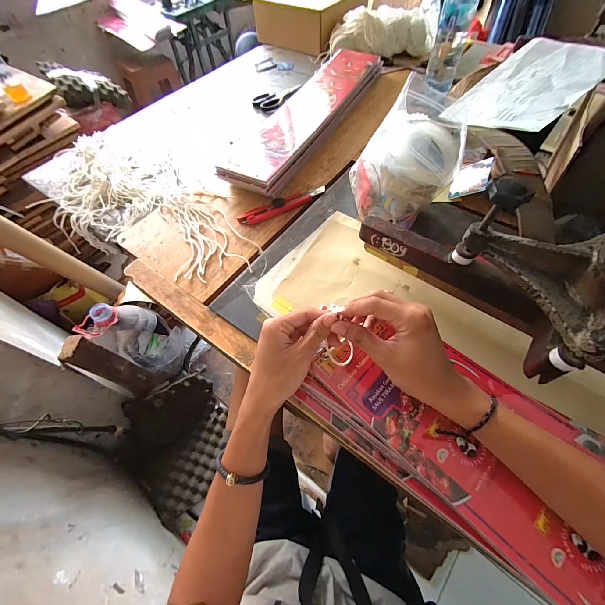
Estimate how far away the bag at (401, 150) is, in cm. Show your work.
Endpoints: (440, 92), (361, 219)
Real span ≈ 22.9 cm
Span in the image = √((440 − 361)² + (219 − 92)²) = 150 px
Focal length ≈ 290 px
Distance = focal length × real span ÷ span in the image = 290 × 22.9 ÷ 150 = 44.3 cm
